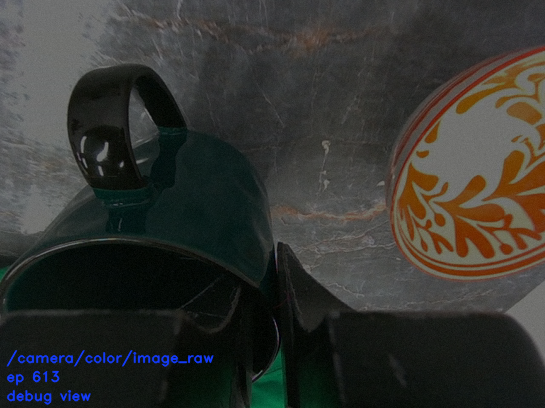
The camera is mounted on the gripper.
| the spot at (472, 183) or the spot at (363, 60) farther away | The spot at (472, 183). |
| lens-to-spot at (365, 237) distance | 23.0 centimeters. |
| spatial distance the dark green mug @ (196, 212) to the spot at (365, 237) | 15.8 centimeters. |
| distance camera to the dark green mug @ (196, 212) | 10.0 centimeters. |
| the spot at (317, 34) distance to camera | 15.7 centimeters. |
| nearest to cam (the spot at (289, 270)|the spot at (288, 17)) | The spot at (289, 270). |
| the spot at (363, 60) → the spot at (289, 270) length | 11.8 centimeters. |
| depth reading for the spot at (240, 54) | 15.9 centimeters. |
